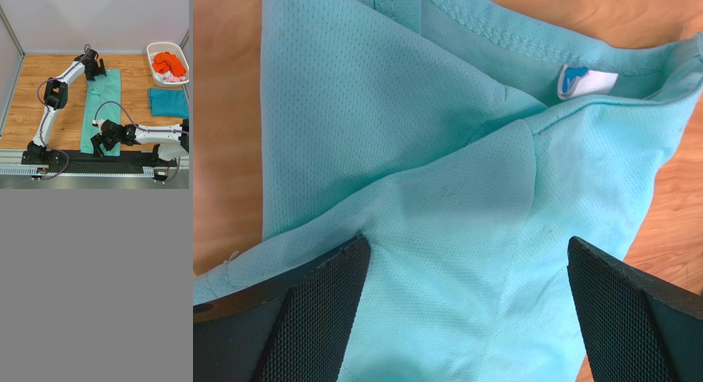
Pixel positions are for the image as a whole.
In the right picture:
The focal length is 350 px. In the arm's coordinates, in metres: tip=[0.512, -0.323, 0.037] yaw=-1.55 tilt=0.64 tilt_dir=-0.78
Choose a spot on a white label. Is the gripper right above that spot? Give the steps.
White label: at (587, 81)
Spot straight below the gripper: (459, 233)
Offset right in the picture ≈ 0.064 m
Offset up in the picture ≈ 0.062 m
Picture right, in the arm's axes = (cos(yaw), sin(yaw)) = (cos(-1.55), sin(-1.55)) = (0.021, -1.000)
Picture up, in the arm's axes = (-sin(yaw), cos(yaw)) = (1.000, 0.021)
Move = offset right · picture right + offset up · picture up = 0.064 · (0.021, -1.000) + 0.062 · (1.000, 0.021) = (0.063, -0.063) m
Target = tip + move = (0.512, -0.323) + (0.063, -0.063) = (0.575, -0.386) m
Length of the move = √(0.063² + (-0.063)²) = 0.089 m
Lined up (within 0.02 m)? 0.089 ≥ 0.02, so no
